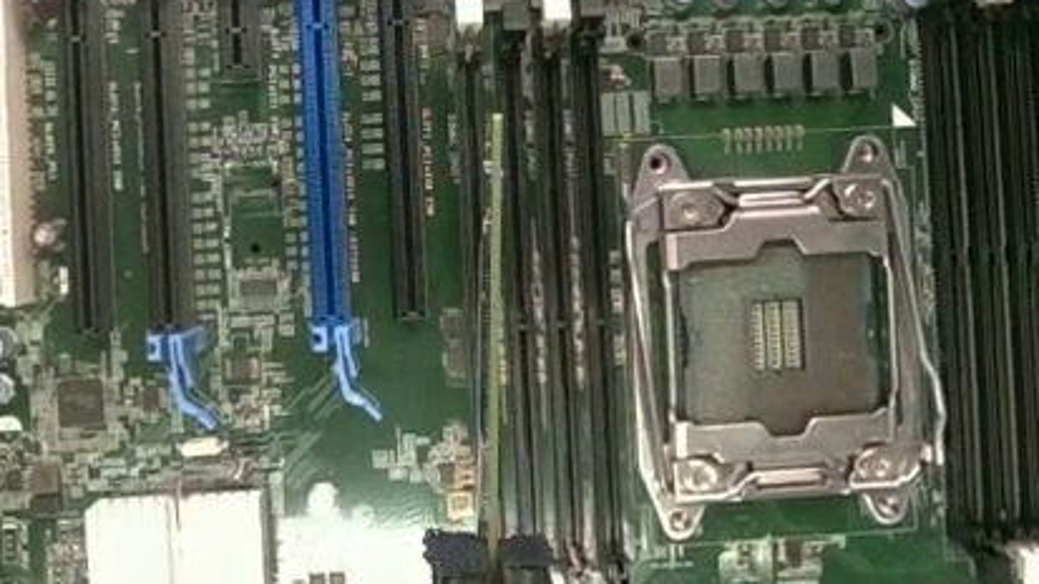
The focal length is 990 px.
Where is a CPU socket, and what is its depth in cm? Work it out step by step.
Position in the image: (781, 363)
Edges: (771, 179), (794, 498)
Size in pixels = √((794 − 771)² + (498 − 179)²) = 320 px
Physical size ≈ 8.3 cm
Distance = focal length × physical size ÷ size in pixels = 990 × 8.3 ÷ 320 = 25.7 cm
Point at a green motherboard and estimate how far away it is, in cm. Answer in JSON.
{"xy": [524, 46], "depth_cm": 25.7}
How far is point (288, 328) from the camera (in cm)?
25.8
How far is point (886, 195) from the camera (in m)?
0.26
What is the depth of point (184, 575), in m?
0.25
